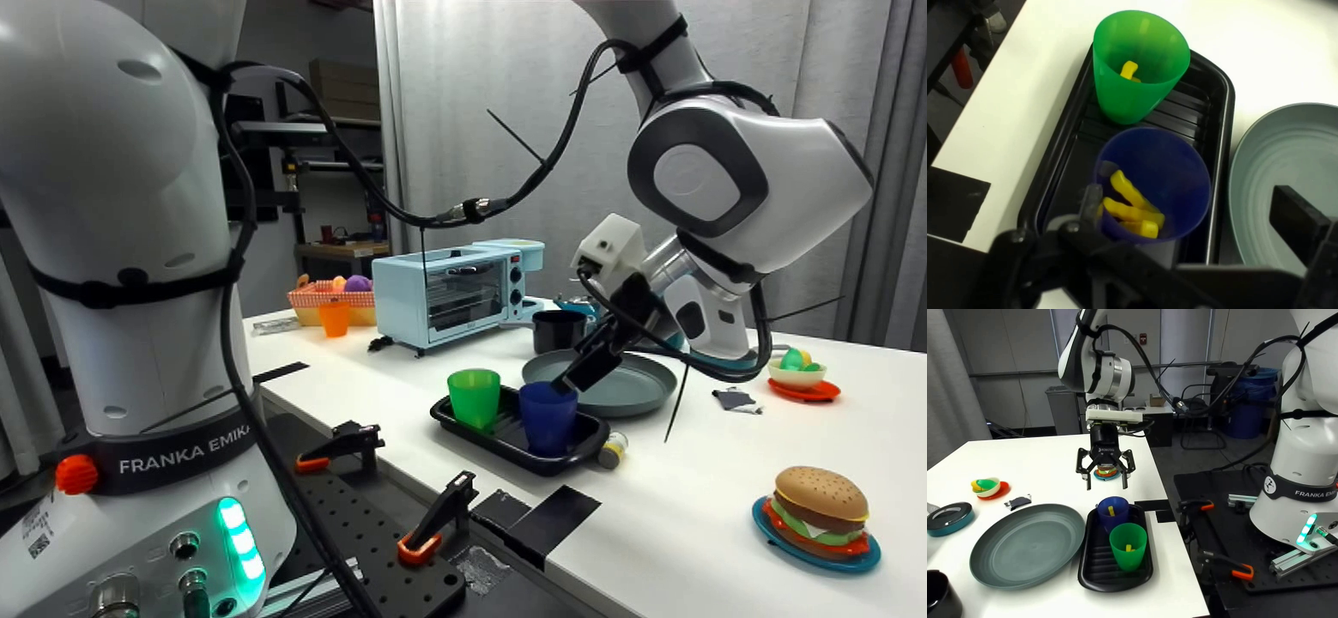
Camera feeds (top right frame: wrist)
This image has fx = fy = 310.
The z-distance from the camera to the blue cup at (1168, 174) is 0.242 meters.
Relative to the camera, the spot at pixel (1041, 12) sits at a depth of 0.343 meters.
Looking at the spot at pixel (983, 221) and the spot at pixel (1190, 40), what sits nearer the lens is the spot at pixel (983, 221).
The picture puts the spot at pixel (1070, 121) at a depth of 0.263 meters.
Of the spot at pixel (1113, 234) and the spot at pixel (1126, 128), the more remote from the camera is the spot at pixel (1126, 128).
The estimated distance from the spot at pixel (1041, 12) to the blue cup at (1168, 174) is 0.236 meters.
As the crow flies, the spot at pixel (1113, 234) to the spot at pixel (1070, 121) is 0.105 meters.
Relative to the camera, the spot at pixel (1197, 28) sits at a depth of 0.389 meters.
